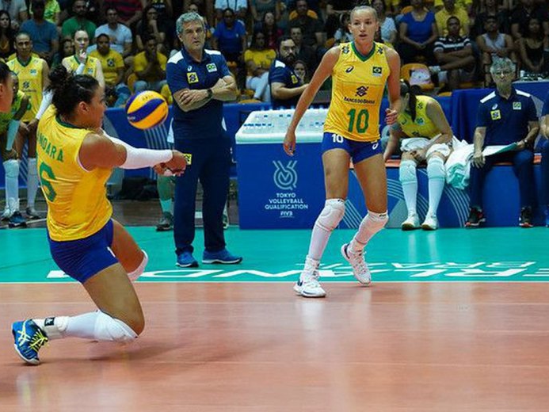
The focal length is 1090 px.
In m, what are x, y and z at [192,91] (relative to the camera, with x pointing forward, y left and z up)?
(8.88, 0.66, 0.93)

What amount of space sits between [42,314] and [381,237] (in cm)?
452

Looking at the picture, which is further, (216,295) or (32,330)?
(216,295)

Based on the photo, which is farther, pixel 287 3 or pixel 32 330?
pixel 287 3

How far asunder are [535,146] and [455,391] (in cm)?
810

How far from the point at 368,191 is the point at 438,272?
1166 millimetres

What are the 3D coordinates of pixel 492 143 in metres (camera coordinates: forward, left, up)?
(11.39, -2.27, 0.66)

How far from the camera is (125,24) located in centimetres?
1735

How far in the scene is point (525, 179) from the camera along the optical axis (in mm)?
11016

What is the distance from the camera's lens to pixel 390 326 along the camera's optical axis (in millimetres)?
6143

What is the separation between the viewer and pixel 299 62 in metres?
13.5

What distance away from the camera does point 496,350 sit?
5.39 meters

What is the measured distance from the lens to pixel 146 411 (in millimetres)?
4389

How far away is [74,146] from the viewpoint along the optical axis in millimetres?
5466

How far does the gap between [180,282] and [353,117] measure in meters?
1.88

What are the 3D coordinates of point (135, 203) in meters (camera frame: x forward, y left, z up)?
(14.95, 1.90, 0.04)

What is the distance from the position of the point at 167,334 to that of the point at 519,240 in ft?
16.1

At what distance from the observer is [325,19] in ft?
53.5

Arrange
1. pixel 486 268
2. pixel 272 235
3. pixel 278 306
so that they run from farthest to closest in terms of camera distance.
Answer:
pixel 272 235 → pixel 486 268 → pixel 278 306

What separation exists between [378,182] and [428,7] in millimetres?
9271

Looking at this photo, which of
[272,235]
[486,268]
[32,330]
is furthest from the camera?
[272,235]

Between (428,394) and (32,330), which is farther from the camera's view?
(32,330)

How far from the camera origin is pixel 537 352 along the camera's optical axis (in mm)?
5317
